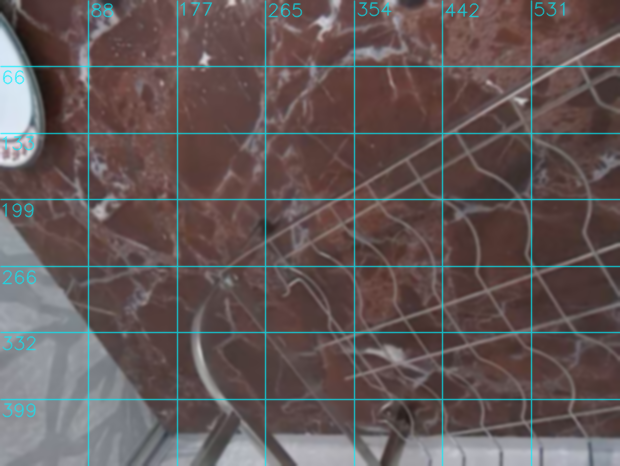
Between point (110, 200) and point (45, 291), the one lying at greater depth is point (45, 291).
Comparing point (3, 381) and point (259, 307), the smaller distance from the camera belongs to point (259, 307).
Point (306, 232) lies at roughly 484 millimeters from the camera.
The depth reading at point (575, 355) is 438 millimeters.
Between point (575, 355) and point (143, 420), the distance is 644 millimeters.
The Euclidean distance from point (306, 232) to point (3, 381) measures 487 millimeters.
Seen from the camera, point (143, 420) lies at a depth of 833 millimeters.
